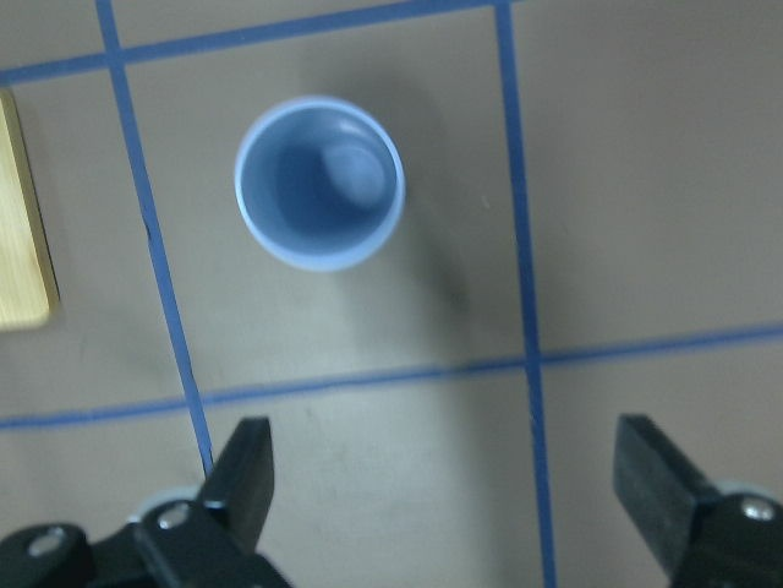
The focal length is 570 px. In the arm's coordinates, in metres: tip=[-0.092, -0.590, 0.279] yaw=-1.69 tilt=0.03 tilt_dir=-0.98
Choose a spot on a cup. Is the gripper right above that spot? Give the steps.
Cup: pixel (319, 178)
Spot straight below the gripper: (418, 287)
Gap right in the picture ≈ -0.062 m
Gap up in the picture ≈ 0.072 m
Picture right, in the arm's axes = (cos(yaw), sin(yaw)) = (cos(-1.69), sin(-1.69)) = (-0.119, -0.993)
Picture up, in the arm's axes = (-sin(yaw), cos(yaw)) = (0.993, -0.119)
Move = gap right * picture right + gap up * picture up = -0.062 * (-0.119, -0.993) + 0.072 * (0.993, -0.119) = (0.079, 0.053) m
Target = tip + move = (-0.092, -0.590) + (0.079, 0.053) = (-0.013, -0.537) m
Distance to move = sqrt(0.079^2 + 0.053^2) = 0.095 m
Lined up (within 0.02 m)? 0.095 >= 0.02, so no
